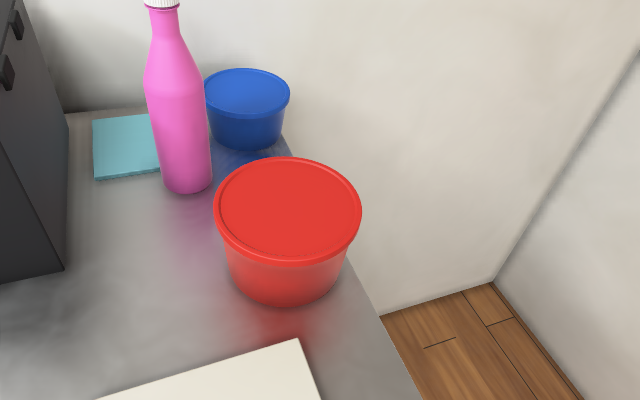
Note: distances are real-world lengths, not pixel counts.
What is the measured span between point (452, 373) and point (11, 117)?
138.1cm

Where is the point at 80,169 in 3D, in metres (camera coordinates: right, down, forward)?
(-0.307, -0.039, 0.553)

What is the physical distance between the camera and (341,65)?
75.3 cm

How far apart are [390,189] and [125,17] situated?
0.672 metres

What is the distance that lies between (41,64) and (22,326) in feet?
1.018

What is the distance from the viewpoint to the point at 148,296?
43.2 cm

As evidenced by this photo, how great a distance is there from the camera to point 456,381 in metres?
1.369

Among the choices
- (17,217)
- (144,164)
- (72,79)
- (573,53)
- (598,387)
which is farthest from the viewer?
(598,387)

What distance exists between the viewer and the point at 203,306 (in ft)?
1.410

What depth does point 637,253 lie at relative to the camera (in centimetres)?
112.5

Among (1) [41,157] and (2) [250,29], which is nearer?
(1) [41,157]

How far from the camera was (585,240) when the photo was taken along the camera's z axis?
1261mm

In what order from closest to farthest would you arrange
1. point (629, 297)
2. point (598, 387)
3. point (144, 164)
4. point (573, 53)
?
point (144, 164)
point (573, 53)
point (629, 297)
point (598, 387)

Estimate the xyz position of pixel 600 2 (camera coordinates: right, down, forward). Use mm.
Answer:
(570, -402, 877)

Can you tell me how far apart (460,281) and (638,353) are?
0.544 meters

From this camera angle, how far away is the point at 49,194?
440mm

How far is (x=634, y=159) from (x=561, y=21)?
0.454m

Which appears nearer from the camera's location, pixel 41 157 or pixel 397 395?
pixel 397 395

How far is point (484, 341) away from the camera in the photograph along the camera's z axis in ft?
4.862

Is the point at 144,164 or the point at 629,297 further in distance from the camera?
the point at 629,297

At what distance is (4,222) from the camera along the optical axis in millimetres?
378

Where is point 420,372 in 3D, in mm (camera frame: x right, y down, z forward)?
(321, 551, 1379)

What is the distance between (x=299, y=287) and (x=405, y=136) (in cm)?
60.5
